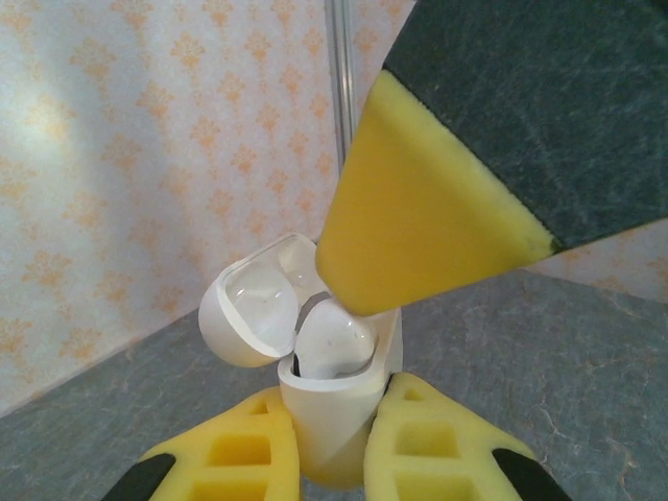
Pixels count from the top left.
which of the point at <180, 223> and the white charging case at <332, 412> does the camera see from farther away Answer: The point at <180, 223>.
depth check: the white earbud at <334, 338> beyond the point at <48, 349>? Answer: Nope.
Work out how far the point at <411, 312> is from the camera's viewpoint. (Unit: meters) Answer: 0.654 m.
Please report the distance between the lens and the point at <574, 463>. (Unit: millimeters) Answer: 403 mm.
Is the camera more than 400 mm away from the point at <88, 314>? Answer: Yep.
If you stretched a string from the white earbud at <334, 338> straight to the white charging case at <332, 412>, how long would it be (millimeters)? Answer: 13 mm.
